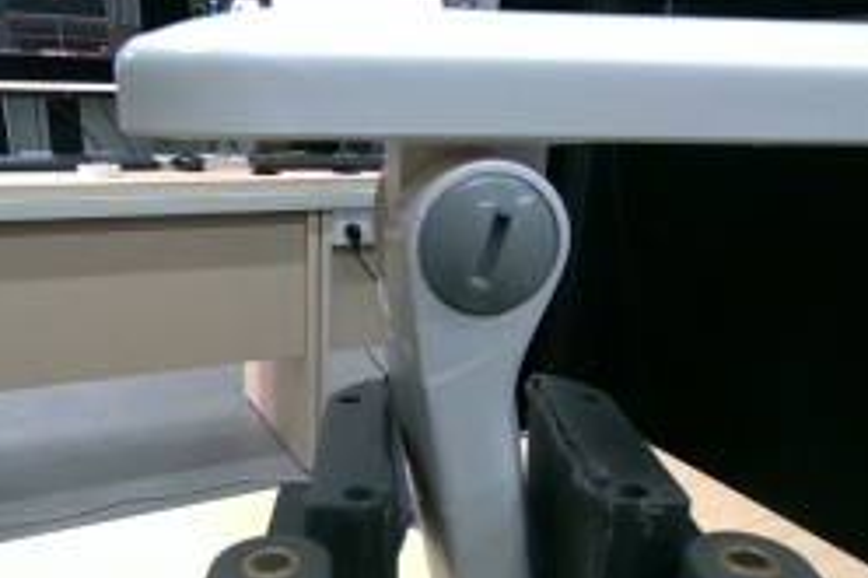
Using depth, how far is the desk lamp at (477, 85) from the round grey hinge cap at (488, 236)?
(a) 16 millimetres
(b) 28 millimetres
(a) 16 millimetres
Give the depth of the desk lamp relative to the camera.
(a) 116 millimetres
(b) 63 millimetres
(b) 63 millimetres
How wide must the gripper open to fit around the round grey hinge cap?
14 millimetres
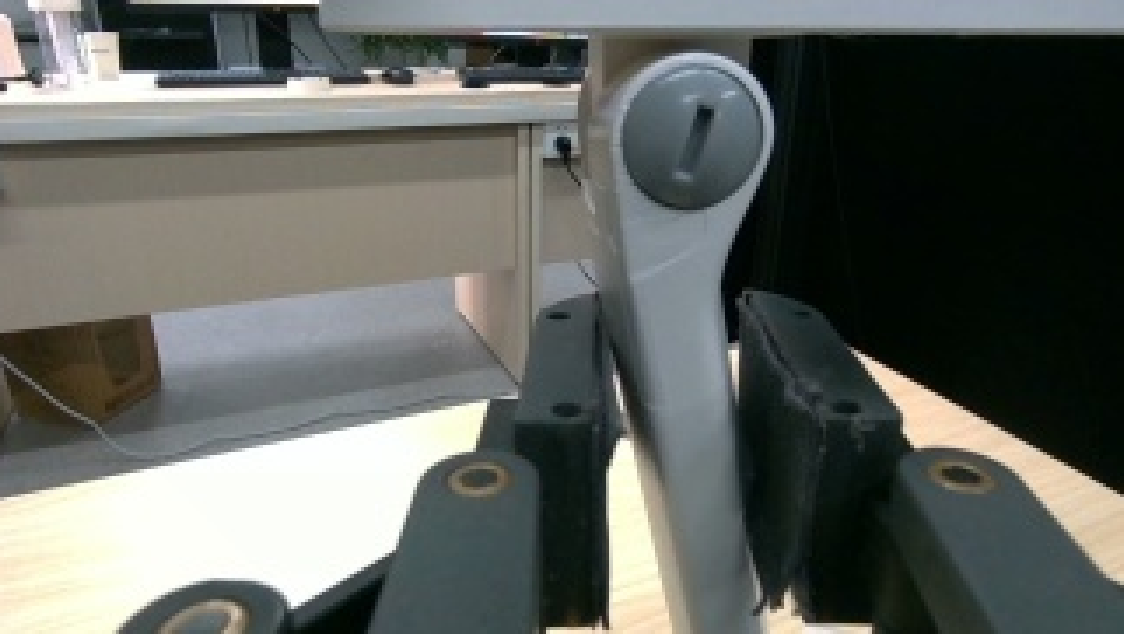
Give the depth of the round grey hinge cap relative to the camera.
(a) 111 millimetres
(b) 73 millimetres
(b) 73 millimetres
